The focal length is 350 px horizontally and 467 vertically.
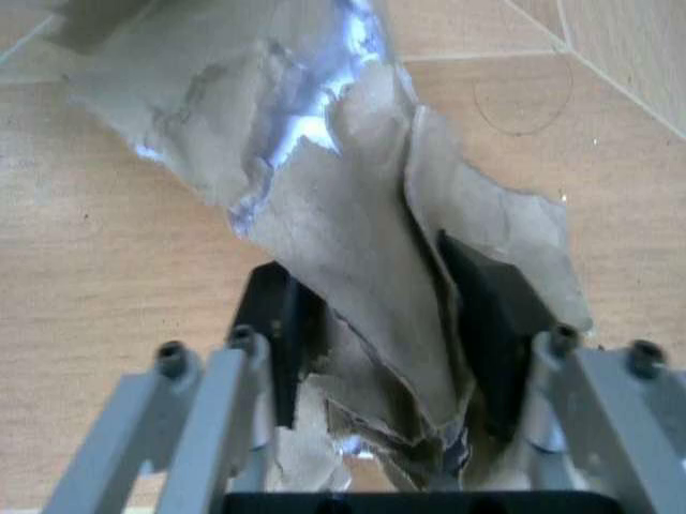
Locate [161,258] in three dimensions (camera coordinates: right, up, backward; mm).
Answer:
(-75, 0, -144)

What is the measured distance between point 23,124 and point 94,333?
0.092 m

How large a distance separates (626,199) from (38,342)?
10.88 inches

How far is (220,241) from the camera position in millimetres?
153

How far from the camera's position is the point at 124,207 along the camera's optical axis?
148mm

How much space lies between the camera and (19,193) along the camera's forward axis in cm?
15.2

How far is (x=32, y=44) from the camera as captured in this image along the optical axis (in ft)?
0.575

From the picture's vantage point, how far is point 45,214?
0.149 metres

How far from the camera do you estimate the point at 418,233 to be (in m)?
0.128

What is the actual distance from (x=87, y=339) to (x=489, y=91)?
213mm

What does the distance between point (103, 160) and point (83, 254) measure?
0.112 feet

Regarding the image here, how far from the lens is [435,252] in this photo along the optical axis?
0.413 ft

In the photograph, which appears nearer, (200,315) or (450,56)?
(200,315)

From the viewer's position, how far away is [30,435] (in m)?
0.126

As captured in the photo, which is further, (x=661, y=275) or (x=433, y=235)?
(x=661, y=275)

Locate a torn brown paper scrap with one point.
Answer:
(364, 246)

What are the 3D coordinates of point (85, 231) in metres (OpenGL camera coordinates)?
(-0.109, 0.009, -0.146)
